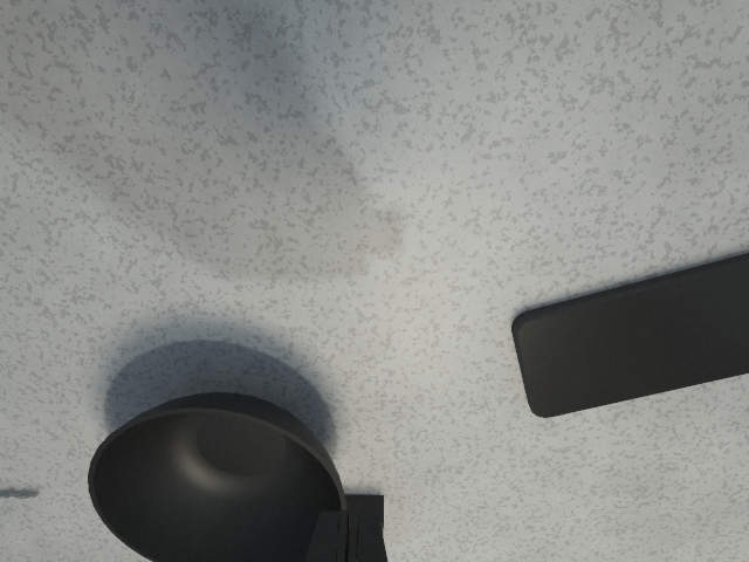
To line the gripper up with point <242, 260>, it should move 0.061 m to the left and 0.028 m up.
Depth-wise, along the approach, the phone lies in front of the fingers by 0.118 m.
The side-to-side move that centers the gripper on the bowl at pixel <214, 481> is 0.098 m to the left.
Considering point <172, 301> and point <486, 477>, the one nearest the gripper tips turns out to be point <172, 301>.
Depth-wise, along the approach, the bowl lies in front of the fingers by 0.128 m.
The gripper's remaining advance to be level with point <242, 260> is 0.128 m.
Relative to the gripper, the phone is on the right.
